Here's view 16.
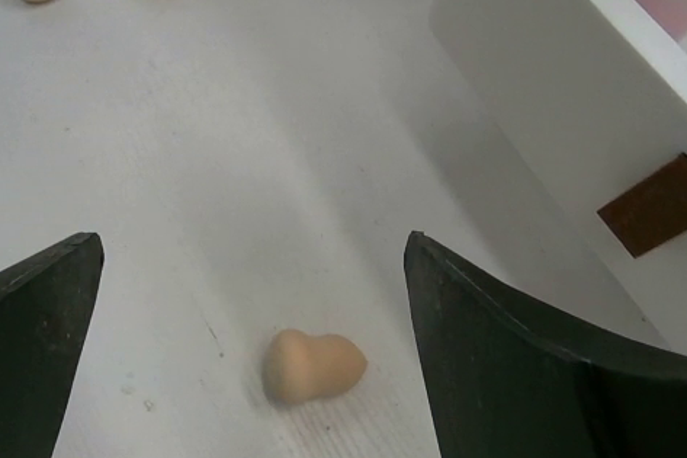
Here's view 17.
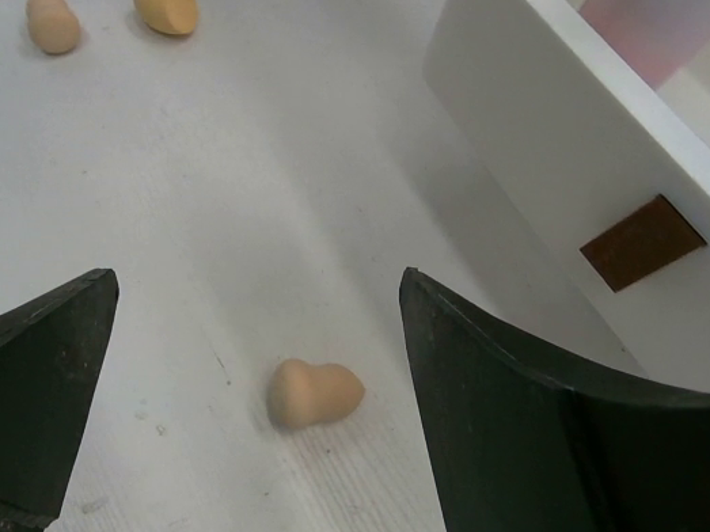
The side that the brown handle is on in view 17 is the right.
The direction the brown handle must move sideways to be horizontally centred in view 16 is left.
